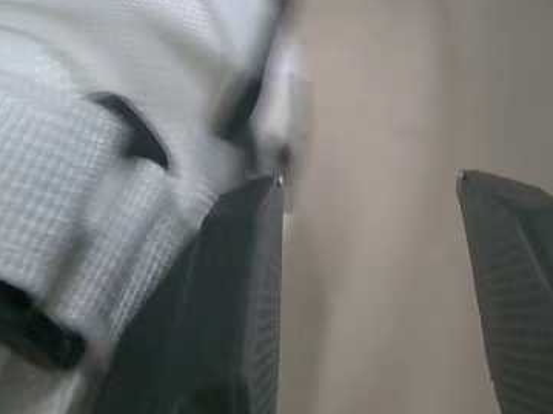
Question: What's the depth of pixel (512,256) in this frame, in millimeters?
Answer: 74

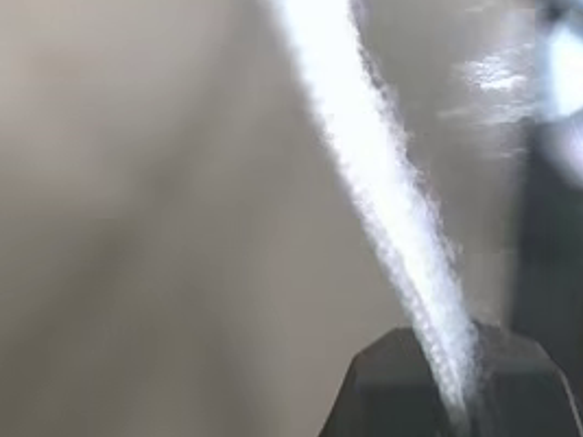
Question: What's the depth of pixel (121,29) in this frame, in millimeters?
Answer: 155

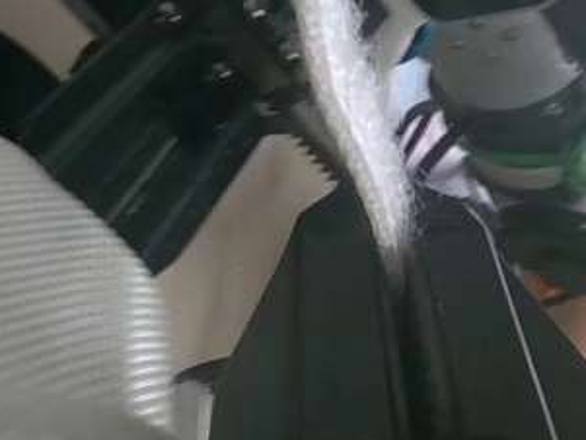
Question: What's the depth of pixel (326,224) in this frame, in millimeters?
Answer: 76

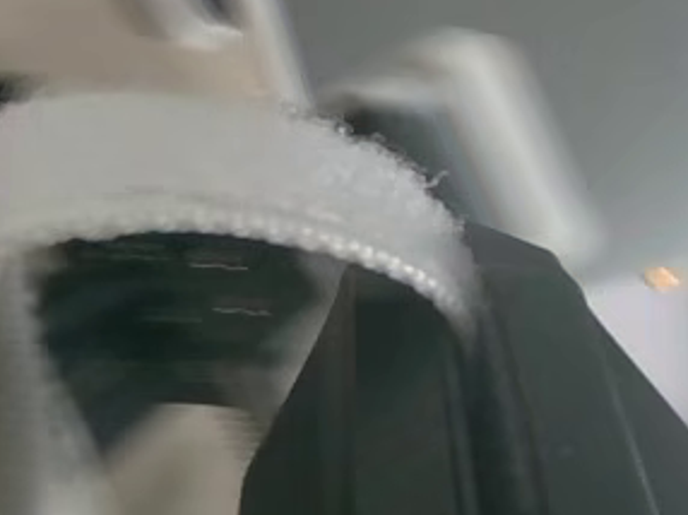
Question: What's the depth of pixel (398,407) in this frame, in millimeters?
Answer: 63

